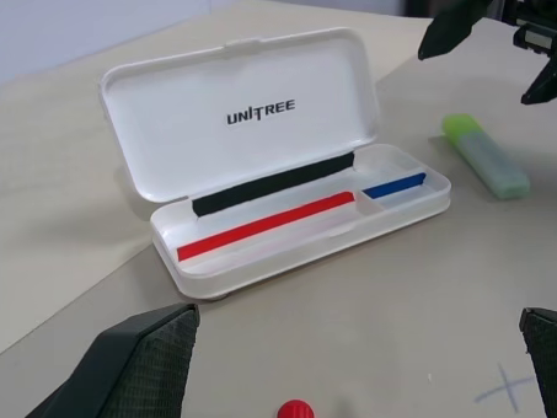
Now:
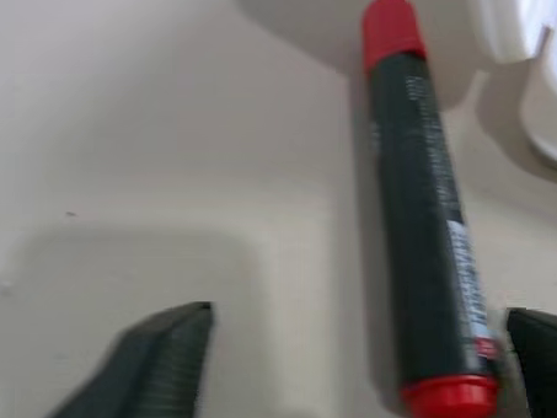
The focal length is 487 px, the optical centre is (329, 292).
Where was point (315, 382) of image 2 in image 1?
out of view
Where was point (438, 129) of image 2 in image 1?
out of view
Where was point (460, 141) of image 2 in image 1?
out of view
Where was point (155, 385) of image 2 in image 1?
on the gripper
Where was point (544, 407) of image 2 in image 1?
on the gripper
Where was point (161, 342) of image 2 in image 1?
on the gripper
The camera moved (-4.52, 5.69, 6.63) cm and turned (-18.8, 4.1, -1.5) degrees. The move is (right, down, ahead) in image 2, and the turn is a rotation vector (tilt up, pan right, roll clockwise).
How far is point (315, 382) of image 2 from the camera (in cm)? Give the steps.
In image 1: out of view, so can't triangulate
Depth ≈ 9.7 cm
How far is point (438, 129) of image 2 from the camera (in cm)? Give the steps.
In image 1: out of view, so can't triangulate
Depth ≈ 11.2 cm
